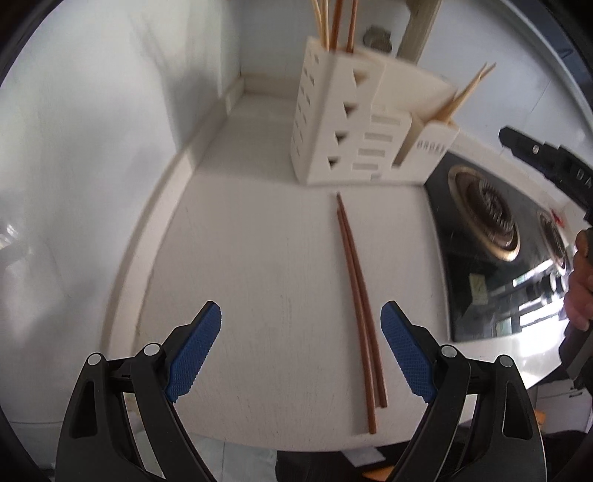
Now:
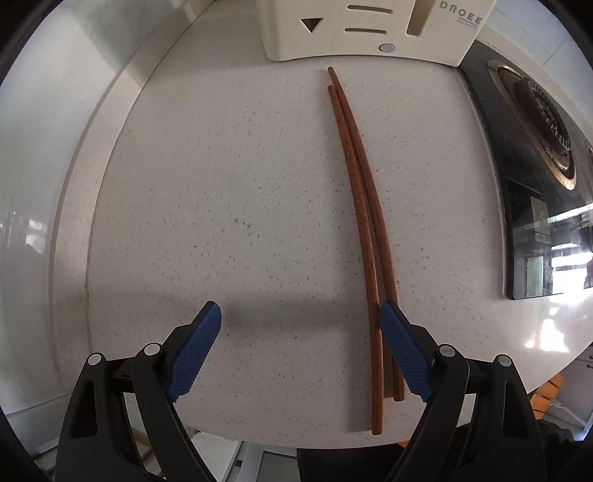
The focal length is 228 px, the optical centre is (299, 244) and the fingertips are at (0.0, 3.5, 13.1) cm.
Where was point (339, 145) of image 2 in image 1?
[343, 251]
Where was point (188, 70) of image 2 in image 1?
[234, 170]
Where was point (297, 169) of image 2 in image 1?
[317, 266]
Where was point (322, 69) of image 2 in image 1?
[332, 194]
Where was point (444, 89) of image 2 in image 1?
[413, 204]
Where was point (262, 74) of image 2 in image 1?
[292, 191]
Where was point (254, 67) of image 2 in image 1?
[286, 184]
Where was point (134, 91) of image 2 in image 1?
[188, 173]
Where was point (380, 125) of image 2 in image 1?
[368, 237]
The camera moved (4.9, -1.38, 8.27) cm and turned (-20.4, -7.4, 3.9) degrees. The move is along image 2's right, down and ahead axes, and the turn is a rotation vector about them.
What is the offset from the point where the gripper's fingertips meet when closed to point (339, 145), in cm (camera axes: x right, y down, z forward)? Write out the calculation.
Same point in image 1: (343, 251)
Lens distortion: small
Corrected for the turn = (343, 251) rotated by (20.4, 7.4, -3.9) degrees = (376, 161)
Shift in x = 376 - 339 = 37 px
Pixels from centre = 376 - 299 = 77 px
Depth = (focal length * move right - pixels from centre * move ahead) / shift = (228 * 4.9 - 77 * 8.27) / 37 = (1117.2 - 636.79) / 37 = 480.41 / 37 = 13.0 cm
Right of the camera ≈ 2.5 cm
Down from the camera ≈ -6.2 cm
From the fingertips = (right, down, depth) - fingertips = (2.5, -6.2, 13.0) - (0.0, 3.5, 13.1) = (2.5, -9.7, -0.1) cm
Between the fingers? no
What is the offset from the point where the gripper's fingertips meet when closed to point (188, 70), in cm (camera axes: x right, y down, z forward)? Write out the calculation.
Same point in image 1: (234, 170)
Lens distortion: too large to triangulate
Depth ≈ 15.5 cm
Right of the camera ≈ -10.9 cm
Down from the camera ≈ -17.1 cm
From the fingertips = (right, down, depth) - fingertips = (-10.9, -17.1, 15.5) - (0.0, 3.5, 13.1) = (-10.9, -20.6, 2.4) cm
Between the fingers? no
